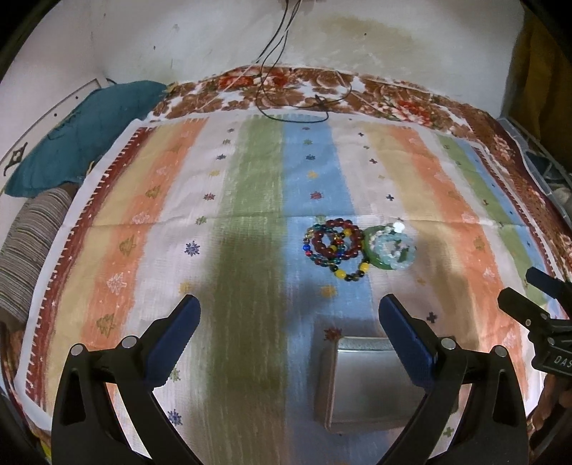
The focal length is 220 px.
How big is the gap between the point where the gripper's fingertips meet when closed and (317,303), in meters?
0.148

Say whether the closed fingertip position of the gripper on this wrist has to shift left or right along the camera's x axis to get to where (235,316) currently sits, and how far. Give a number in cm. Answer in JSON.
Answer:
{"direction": "left", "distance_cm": 6.6}

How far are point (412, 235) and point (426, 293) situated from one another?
0.104 meters

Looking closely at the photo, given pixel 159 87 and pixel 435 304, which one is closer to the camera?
pixel 435 304

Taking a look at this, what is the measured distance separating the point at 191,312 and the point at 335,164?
0.413 meters

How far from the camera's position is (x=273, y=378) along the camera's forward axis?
0.670ft

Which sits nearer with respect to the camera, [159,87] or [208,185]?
[208,185]

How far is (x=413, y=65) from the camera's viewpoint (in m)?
0.630

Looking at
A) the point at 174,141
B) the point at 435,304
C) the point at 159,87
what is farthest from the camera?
the point at 159,87

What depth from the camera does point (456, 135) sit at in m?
0.613

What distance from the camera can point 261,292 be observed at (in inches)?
10.63

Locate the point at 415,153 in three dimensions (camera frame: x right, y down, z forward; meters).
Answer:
(0.337, -0.220, 0.491)

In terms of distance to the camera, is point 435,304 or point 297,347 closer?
point 297,347

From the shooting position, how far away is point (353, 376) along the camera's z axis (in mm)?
207

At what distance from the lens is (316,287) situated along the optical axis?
0.279m

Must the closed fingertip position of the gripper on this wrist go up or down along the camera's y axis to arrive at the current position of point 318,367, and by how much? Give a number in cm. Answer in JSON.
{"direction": "down", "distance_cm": 11.3}

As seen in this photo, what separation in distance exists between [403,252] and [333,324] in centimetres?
15.7

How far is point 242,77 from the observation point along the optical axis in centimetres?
68.9

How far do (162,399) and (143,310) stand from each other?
122mm

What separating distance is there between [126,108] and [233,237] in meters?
0.674

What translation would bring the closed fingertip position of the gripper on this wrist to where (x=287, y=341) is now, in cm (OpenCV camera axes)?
(-0.2, 8.6, 10.2)

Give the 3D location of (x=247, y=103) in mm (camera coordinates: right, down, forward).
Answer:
(-138, -429, 610)

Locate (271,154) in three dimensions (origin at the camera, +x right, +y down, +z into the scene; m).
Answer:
(-0.040, -0.174, 0.445)

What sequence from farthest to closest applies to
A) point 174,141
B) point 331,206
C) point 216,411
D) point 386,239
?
point 174,141, point 331,206, point 386,239, point 216,411

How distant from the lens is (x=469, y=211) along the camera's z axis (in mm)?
376

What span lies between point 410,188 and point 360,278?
0.249m

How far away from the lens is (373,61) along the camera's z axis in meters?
0.653
